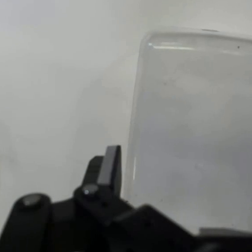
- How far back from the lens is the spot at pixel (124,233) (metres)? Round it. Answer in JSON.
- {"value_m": 0.09}
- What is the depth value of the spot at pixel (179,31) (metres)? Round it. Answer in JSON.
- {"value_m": 0.22}
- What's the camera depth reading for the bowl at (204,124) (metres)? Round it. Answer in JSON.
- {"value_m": 0.23}
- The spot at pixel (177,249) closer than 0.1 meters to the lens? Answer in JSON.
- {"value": true}
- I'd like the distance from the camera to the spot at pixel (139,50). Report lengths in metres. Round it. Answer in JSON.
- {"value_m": 0.23}
